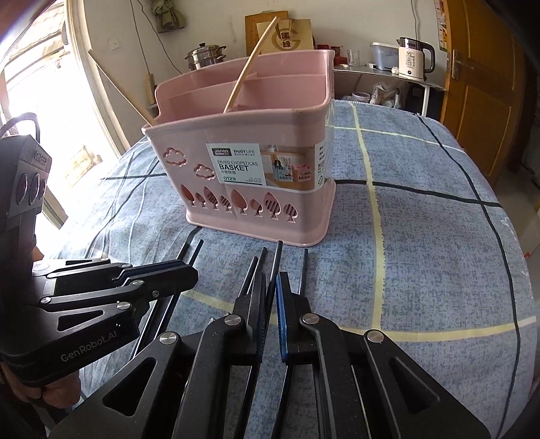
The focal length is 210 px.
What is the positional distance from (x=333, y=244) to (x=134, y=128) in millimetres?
1466

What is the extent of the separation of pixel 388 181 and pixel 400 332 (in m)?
0.160

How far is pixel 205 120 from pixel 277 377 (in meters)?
0.163

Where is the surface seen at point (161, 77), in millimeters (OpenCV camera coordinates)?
(-792, -1103, 1090)

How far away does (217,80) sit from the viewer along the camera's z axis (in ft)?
0.543

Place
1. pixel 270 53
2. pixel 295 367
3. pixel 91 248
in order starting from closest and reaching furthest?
pixel 295 367 → pixel 270 53 → pixel 91 248

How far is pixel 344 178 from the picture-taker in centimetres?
21.4

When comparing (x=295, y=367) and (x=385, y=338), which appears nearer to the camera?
(x=385, y=338)

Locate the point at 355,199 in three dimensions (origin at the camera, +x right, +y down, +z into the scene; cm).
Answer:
(8.5, -2.7, 19.0)

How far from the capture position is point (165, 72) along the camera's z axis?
1.097 metres

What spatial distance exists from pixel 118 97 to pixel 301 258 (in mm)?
1455

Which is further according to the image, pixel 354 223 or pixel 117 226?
pixel 117 226

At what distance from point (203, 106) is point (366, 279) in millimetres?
188

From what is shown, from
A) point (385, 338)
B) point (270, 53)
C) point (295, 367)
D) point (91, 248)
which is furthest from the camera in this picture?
point (91, 248)

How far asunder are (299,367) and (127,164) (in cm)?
46.2

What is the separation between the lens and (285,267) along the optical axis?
15.6 centimetres

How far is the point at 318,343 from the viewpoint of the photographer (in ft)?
0.212

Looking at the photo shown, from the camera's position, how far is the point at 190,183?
0.166 m

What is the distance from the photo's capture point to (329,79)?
0.317 ft

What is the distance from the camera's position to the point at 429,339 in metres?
0.094

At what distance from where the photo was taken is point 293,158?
0.113 metres

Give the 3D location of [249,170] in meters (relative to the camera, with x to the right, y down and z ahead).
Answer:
(-0.013, -0.037, 0.132)

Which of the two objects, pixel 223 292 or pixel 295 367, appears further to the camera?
pixel 223 292
